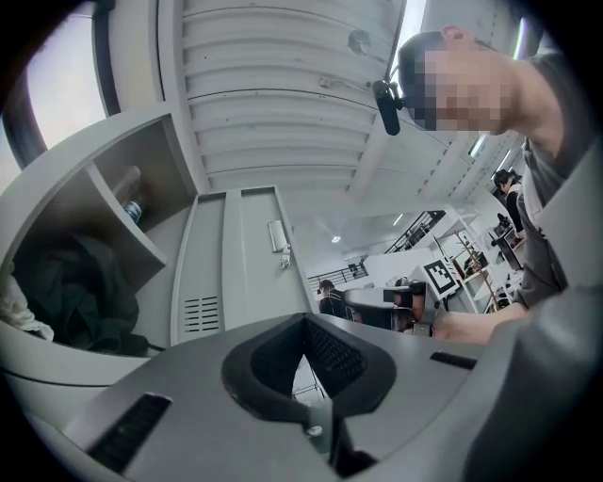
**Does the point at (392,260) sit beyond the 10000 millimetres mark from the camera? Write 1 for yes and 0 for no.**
0

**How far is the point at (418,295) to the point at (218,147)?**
1649 millimetres

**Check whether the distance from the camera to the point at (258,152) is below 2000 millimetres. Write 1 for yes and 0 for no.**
1

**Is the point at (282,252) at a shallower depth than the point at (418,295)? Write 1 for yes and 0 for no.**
0

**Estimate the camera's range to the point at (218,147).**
1097 millimetres

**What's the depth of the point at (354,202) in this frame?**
2055 millimetres

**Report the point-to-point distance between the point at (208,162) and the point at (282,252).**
1477 millimetres

